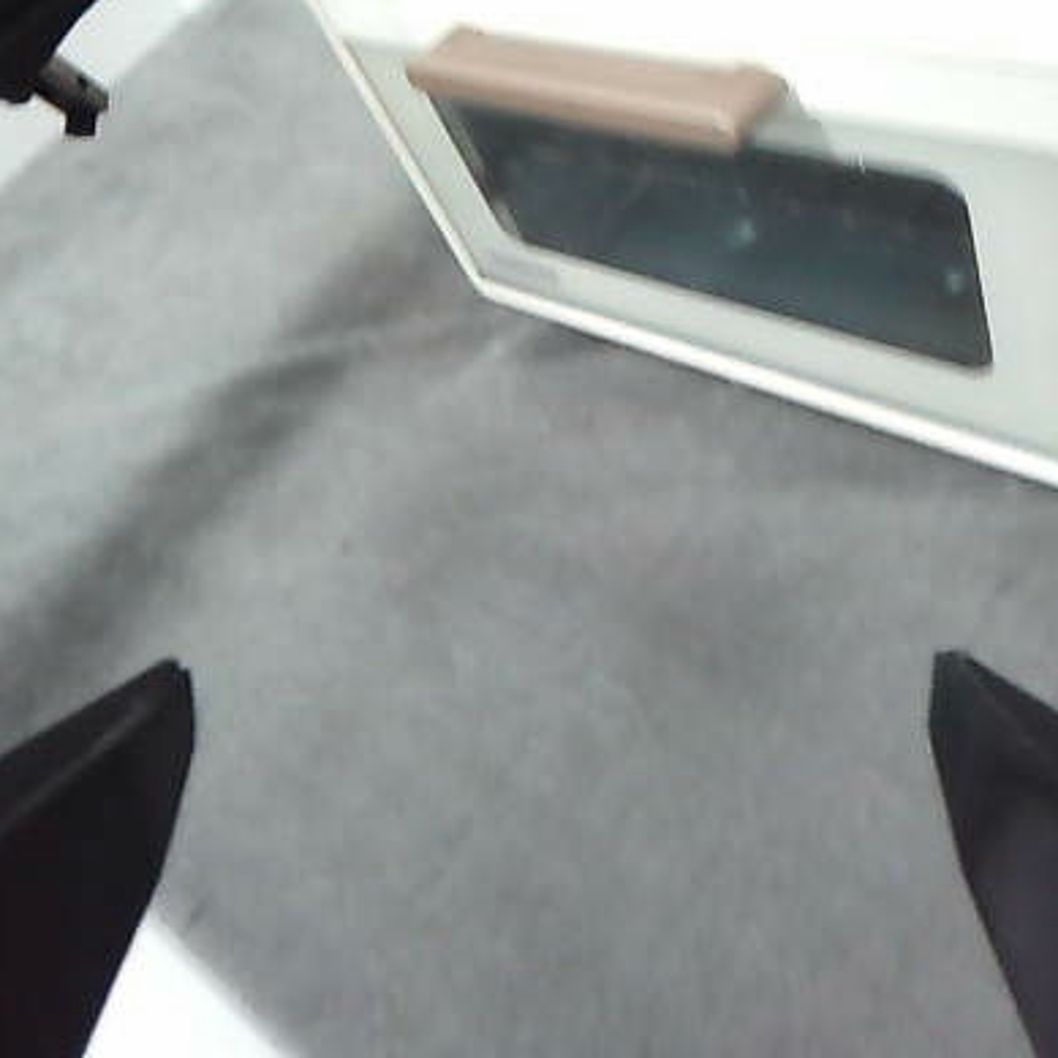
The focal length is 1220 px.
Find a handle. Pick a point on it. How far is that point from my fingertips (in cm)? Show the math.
Where the fingertips would meet: at (570, 695), depth ≈ 12.3 cm
Handle: at (651, 99), depth ≈ 35.5 cm
Forward = object depth − fingertip depth = 35.5 − 12.3 = 23.2 cm
Right of the fingertips ≈ 2.5 cm
Down from the fingertips ≈ -11.7 cm
Straight-line distance = √(forward² + right² + down²) = √(23.2² + 2.5² + (-11.7)²) = 26.1 cm
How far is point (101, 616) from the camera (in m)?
0.57
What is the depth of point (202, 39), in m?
0.91
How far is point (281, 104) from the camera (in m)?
0.81
